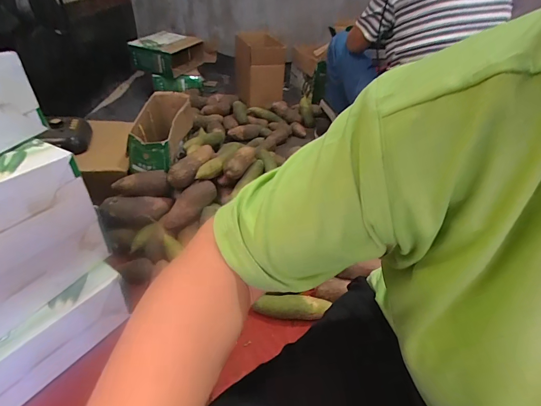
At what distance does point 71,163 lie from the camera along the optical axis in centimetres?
54.9

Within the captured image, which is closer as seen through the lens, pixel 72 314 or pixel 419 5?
pixel 72 314

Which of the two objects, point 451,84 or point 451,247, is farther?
point 451,247

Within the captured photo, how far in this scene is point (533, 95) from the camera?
5.77 inches

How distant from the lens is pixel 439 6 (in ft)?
2.997

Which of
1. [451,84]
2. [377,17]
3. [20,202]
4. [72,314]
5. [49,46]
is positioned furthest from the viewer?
[377,17]

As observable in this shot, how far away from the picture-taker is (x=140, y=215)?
877mm

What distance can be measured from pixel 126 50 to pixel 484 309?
2.017m

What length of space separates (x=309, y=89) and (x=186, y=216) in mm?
1292

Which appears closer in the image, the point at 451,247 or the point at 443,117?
the point at 443,117

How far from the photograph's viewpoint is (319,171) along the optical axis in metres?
0.206

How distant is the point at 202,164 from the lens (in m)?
0.931

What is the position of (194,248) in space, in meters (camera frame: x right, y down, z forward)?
(-0.057, 0.034, 0.238)

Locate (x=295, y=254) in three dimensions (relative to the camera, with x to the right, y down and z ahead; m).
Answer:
(0.017, 0.035, 0.214)

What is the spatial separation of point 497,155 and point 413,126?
4.2cm

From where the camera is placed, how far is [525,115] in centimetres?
14.8

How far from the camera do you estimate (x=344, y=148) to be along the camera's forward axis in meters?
0.198

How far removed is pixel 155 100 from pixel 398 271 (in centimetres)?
114.6

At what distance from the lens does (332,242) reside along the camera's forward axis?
0.209 meters

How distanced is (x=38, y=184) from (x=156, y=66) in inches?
59.13

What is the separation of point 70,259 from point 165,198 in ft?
1.086

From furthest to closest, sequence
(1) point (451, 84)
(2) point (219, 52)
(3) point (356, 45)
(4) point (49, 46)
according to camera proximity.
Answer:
(2) point (219, 52)
(3) point (356, 45)
(4) point (49, 46)
(1) point (451, 84)

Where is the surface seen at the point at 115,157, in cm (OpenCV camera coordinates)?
(-63.0, -18.5, 128.3)
